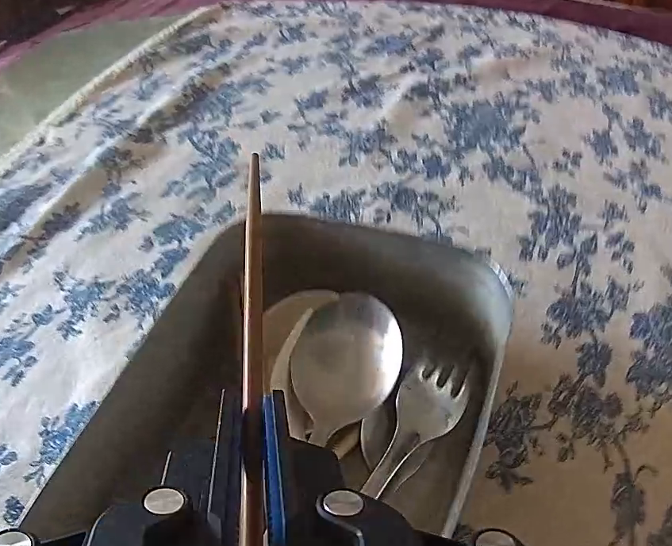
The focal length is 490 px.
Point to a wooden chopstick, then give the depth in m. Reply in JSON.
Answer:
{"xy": [253, 275], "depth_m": 0.154}

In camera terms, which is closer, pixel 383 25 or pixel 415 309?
pixel 415 309

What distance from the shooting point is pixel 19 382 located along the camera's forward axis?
22.1cm

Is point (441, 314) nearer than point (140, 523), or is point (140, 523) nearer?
point (140, 523)

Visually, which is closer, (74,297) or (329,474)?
(329,474)

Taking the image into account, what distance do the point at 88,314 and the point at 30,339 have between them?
0.041 m

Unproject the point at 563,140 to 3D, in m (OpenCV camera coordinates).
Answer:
(0.169, -0.095, 0.321)

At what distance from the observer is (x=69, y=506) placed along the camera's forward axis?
0.136 metres

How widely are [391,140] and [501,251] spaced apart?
0.121m

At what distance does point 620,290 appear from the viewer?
0.751 feet

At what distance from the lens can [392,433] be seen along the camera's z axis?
18.0 cm

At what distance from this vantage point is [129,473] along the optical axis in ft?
0.539

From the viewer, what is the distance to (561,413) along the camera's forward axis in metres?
0.189

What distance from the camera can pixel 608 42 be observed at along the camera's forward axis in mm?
451

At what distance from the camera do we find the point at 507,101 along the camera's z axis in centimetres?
36.2

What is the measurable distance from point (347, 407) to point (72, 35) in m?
0.852

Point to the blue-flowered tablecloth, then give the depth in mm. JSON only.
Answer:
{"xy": [612, 196], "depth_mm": 276}

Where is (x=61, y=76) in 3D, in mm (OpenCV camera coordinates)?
(-360, -273, 548)

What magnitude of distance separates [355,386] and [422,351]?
1.66 inches
